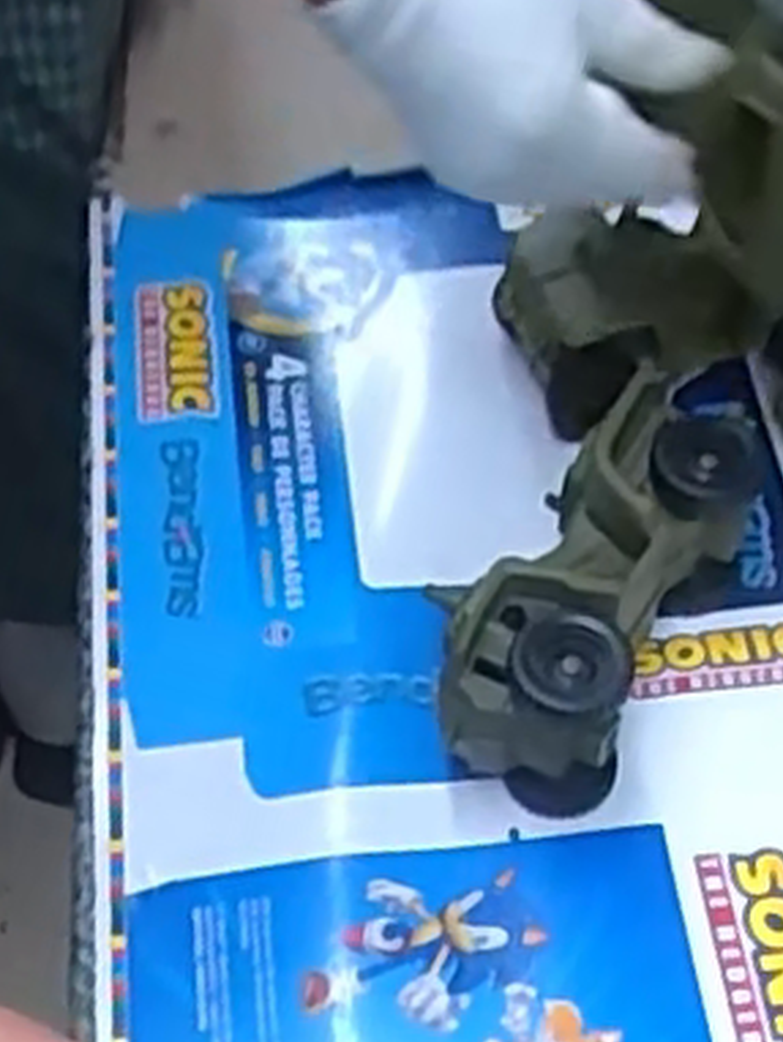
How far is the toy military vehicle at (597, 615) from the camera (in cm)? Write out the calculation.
Endpoints: (739, 405), (522, 806)
Physical span ≈ 18.1 cm
Span in pixels = sqrt((739 - 522)^2 + (806 - 405)^2) = 456 px
Focal length ≈ 1550 px
Distance = focal length * physical span / span in pixels = 1550 * 18.1 / 456 = 61.5 cm
